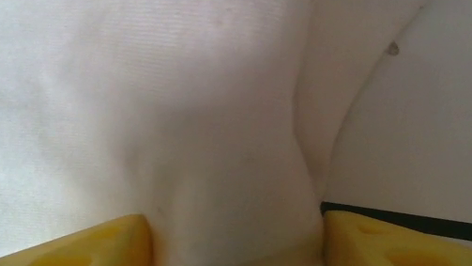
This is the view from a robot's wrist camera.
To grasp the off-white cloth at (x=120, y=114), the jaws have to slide left.
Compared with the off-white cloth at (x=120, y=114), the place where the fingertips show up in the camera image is lower.
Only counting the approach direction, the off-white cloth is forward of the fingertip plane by 1.7 cm.
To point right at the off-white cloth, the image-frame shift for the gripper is up.
